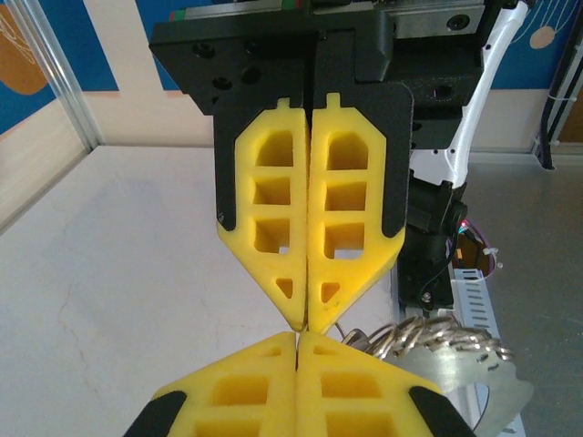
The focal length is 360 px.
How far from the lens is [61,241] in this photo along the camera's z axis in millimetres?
636

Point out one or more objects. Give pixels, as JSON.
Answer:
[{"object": "flat silvery key", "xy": [478, 387]}]

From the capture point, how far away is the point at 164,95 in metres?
0.800

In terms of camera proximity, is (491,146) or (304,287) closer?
(304,287)

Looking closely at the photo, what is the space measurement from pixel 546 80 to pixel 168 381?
0.771 m

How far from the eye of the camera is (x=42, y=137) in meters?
0.781

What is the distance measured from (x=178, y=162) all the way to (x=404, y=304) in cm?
57.0

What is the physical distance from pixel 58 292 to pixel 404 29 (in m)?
0.617

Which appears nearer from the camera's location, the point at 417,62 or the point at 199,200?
the point at 417,62

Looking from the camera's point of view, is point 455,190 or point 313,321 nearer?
point 313,321

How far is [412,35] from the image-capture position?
0.106 meters

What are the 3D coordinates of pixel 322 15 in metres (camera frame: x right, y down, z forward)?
(0.008, -0.056, 0.098)

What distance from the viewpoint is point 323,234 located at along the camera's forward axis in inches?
3.81

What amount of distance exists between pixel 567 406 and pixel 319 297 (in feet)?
1.415

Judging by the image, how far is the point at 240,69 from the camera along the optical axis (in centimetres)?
11.2

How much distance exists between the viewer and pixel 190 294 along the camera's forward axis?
525 mm

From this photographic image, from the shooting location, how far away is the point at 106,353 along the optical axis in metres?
0.463

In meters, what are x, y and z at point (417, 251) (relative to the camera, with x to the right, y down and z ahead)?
(0.172, 0.046, 0.491)
